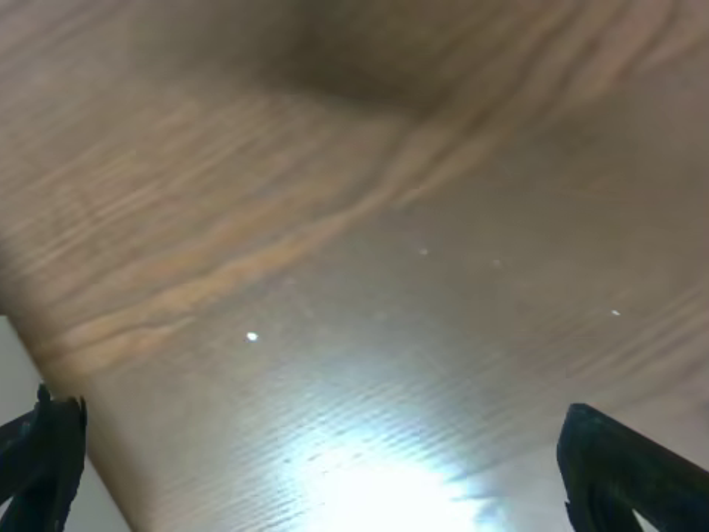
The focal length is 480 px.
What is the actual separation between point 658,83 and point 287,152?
0.699 feet

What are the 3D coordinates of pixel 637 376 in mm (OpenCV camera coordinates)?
(161, 63, 284)

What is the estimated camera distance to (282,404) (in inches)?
11.46

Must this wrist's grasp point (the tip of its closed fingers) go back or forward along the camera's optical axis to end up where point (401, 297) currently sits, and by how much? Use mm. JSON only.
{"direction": "forward", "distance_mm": 192}

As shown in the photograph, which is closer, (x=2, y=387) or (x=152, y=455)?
(x=2, y=387)

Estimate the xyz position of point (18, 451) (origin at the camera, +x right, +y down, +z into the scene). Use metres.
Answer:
(-0.053, 0.029, 0.072)

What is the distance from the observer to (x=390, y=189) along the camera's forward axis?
0.935 ft

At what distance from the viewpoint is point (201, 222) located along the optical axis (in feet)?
0.950

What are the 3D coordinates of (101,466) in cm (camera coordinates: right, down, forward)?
(-16.3, 12.9, 29.6)

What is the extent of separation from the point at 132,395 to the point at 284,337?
10.6 centimetres

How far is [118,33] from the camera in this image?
0.944 feet

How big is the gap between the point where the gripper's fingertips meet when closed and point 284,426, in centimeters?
21.0

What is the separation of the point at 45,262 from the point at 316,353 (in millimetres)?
185

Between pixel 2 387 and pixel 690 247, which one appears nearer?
pixel 2 387

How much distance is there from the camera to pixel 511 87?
0.281 m

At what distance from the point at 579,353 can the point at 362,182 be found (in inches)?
6.30

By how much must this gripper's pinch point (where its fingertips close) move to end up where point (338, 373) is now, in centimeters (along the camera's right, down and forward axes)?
(-0.3, 3.0, 19.5)

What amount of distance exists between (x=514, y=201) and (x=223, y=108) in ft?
0.596

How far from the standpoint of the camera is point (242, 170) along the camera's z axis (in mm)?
288

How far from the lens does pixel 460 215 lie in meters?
0.284

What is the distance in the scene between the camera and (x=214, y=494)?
0.966 ft

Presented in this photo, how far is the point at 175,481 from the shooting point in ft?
0.968

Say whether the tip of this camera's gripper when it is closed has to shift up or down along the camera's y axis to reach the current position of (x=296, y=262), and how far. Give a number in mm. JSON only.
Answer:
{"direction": "up", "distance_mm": 37}

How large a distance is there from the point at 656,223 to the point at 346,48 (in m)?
0.204
